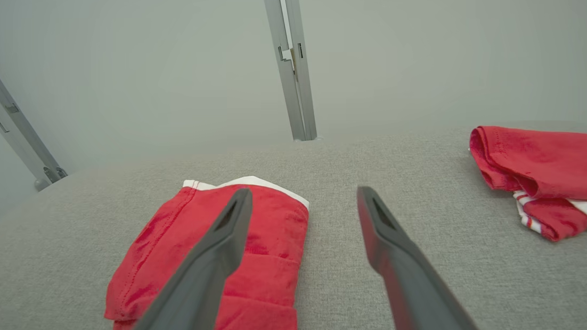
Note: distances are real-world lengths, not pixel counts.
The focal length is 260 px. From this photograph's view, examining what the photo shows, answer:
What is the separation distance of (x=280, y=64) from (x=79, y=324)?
66.0cm

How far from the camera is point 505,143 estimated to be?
0.295 m

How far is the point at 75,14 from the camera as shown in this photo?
72.6cm

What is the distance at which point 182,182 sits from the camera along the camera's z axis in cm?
41.3

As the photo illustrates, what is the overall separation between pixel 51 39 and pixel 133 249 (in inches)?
36.39

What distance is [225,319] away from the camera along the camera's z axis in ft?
0.561

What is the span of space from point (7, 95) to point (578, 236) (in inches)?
57.57

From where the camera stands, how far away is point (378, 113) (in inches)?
29.05

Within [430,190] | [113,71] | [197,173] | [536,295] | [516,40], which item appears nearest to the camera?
[536,295]

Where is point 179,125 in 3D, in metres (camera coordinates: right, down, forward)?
(-0.373, -0.127, 0.858)

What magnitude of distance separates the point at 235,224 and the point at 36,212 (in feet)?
1.816

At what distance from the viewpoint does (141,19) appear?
2.324 feet

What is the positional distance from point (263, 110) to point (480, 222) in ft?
2.103

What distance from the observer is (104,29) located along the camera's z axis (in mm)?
736

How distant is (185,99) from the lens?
808 millimetres

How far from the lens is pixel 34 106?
35.78 inches

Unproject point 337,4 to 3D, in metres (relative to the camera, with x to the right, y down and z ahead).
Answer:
(0.104, -0.379, 0.625)

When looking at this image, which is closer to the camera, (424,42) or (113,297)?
(113,297)

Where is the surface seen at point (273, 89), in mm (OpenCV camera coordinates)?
(-57, -213, 751)

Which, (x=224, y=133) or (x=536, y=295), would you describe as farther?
(x=224, y=133)

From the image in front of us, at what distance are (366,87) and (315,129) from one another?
186 millimetres

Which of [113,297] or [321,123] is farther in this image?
[321,123]

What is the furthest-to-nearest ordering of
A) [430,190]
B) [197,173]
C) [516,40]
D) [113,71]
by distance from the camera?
1. [113,71]
2. [516,40]
3. [197,173]
4. [430,190]
